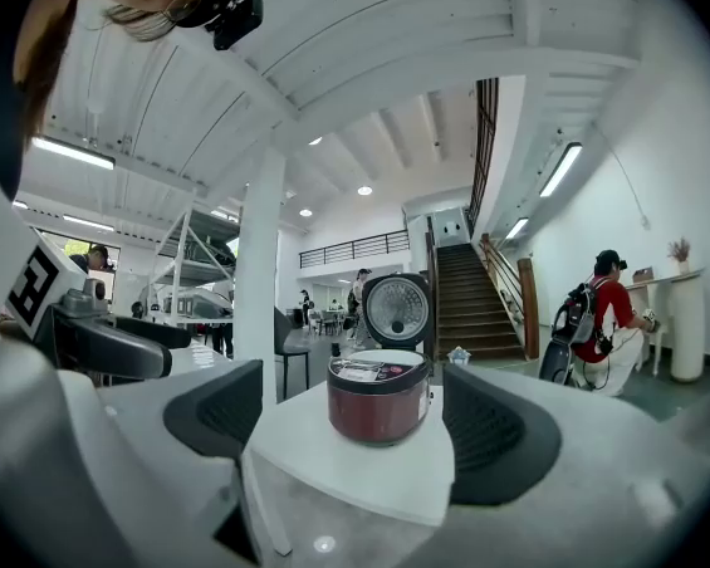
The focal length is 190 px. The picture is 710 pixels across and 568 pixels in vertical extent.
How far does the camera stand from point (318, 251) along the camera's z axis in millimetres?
7795

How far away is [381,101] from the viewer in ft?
3.602

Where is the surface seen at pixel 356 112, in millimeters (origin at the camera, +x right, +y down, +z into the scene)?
(21, -1369, 1184)

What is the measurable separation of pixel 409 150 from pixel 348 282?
507.3cm

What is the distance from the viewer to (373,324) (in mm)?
743

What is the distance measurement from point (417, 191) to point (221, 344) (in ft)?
23.204

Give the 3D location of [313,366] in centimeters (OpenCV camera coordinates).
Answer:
(-57.8, 116.9, 255.4)

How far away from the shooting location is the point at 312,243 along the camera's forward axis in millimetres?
7954

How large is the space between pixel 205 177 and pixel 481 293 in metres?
5.095

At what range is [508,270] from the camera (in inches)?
105.45

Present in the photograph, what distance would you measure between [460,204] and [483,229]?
235.6 centimetres

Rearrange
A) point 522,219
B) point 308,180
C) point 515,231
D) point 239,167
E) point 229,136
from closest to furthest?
point 229,136 → point 239,167 → point 522,219 → point 515,231 → point 308,180

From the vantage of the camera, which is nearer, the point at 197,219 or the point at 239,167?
the point at 197,219

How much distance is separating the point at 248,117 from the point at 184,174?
4.683 ft

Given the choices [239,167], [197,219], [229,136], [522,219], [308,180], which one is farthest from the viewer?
[308,180]

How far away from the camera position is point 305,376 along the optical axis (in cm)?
177.4

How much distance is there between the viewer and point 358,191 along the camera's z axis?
6444 mm

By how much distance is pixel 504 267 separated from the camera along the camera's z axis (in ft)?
9.823

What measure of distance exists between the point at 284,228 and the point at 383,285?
759.0cm

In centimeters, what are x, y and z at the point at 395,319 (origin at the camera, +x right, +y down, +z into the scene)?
(15.1, 13.6, 70.5)

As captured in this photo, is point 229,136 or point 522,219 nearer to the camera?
point 229,136

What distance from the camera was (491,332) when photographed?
2.578 meters
